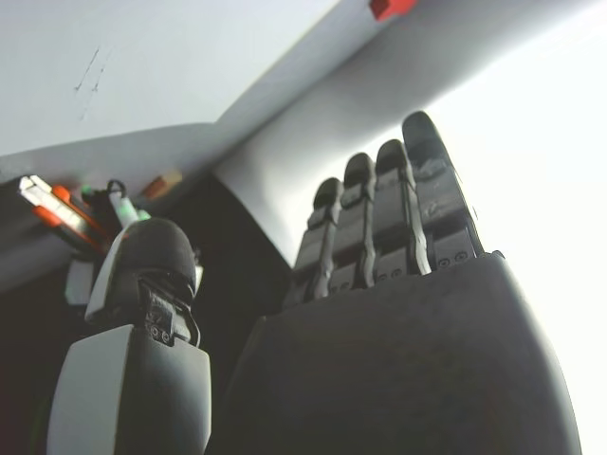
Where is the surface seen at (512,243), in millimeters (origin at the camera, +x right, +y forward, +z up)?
(245, 408, -1)

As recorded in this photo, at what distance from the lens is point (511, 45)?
12.39 inches

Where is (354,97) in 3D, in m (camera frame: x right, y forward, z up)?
(0.039, 0.408, 0.190)

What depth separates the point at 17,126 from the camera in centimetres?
16.1

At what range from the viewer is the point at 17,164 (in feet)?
0.647

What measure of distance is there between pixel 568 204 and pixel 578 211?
0.048 ft

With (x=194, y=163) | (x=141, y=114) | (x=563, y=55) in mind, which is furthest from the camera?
(x=194, y=163)

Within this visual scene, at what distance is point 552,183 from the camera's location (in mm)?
363

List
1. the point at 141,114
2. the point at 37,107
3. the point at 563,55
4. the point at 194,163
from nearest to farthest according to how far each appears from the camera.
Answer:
1. the point at 37,107
2. the point at 141,114
3. the point at 563,55
4. the point at 194,163

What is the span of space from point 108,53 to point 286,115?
32.3 centimetres

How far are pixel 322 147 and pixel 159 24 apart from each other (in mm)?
312

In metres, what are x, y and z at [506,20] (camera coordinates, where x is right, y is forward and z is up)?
(0.181, 0.305, 0.221)

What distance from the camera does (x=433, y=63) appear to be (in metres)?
0.354

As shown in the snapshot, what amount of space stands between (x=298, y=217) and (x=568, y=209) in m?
0.361

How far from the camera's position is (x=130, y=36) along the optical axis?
147 millimetres

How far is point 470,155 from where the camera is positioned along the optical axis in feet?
1.266

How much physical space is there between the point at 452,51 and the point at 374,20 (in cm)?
9.5

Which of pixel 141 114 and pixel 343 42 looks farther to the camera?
pixel 343 42

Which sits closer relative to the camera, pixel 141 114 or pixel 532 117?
pixel 141 114

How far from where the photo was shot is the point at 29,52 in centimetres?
12.3

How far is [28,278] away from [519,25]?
2.651 ft

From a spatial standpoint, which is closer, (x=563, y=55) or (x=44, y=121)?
(x=44, y=121)

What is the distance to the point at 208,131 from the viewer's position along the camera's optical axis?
1.142ft
